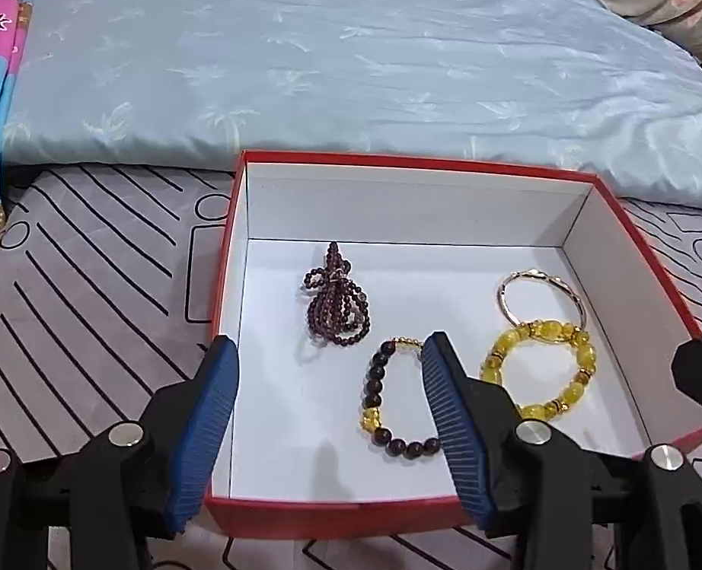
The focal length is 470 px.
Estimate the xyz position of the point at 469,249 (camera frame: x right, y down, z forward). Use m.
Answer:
(0.079, -0.023, 0.306)

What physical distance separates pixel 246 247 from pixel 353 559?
17.9 centimetres

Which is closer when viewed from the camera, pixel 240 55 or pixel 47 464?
pixel 47 464

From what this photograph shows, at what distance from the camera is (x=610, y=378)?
0.25 m

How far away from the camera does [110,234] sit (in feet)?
0.88

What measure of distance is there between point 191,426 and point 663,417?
244 mm

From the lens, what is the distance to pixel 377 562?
6.83 inches

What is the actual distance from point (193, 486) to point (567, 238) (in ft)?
1.01

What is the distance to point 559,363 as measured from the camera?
25.1 centimetres

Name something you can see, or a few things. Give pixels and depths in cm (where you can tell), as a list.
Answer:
- folded light blue quilt (366, 55): 42.0 cm
- red box (328, 519): 14.1 cm
- thin gold bangle (541, 294)
- dark bead bracelet (389, 405)
- yellow bead bracelet (541, 370)

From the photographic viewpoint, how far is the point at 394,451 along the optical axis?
0.677ft

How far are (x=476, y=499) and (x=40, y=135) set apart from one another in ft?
1.14

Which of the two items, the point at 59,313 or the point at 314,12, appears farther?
the point at 314,12

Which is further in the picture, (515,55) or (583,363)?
(515,55)

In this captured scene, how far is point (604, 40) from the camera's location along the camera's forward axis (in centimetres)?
68.5

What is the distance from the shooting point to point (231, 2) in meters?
0.48

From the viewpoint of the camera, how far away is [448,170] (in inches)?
10.35

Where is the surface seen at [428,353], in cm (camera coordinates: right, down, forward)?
(2.0, 1.8, 12.2)
